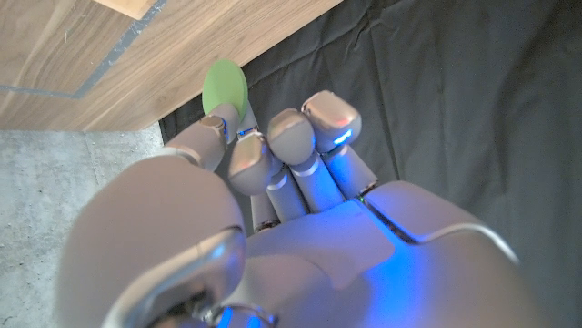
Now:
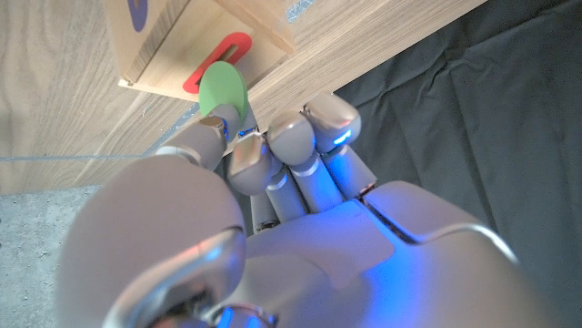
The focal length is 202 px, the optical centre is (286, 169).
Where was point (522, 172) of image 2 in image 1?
[416, 118]
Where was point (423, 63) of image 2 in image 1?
[350, 20]
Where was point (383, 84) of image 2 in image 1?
[319, 39]
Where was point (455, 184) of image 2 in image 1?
[371, 130]
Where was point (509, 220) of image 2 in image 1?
[406, 157]
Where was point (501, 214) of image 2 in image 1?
[401, 153]
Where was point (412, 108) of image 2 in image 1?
[341, 63]
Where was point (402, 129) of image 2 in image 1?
[333, 82]
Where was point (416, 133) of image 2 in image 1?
[343, 86]
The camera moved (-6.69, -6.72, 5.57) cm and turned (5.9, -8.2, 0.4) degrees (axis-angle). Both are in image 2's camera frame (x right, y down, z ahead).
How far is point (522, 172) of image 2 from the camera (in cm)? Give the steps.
In image 1: (416, 118)
Lens distortion: small
Corrected for the turn = (416, 118) rotated by (-5.9, 8.2, -0.4) degrees = (457, 134)
Parallax in x = 457 − 522 = -65 px
Pixels from centre = 457 − 286 = 171 px
Depth = (focal length × move right − pixels from centre × move ahead) ÷ parallax = (202 × (-6.69) − 171 × 5.57) ÷ (-65) = (-1351.38 − 952.47) ÷ (-65) = -2303.85 ÷ (-65) = 35.4 cm
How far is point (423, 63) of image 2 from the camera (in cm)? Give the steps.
In image 1: (350, 20)
Lens distortion: small, but non-square pixels can throw off triangulation
Estimated depth ≈ 40.9 cm
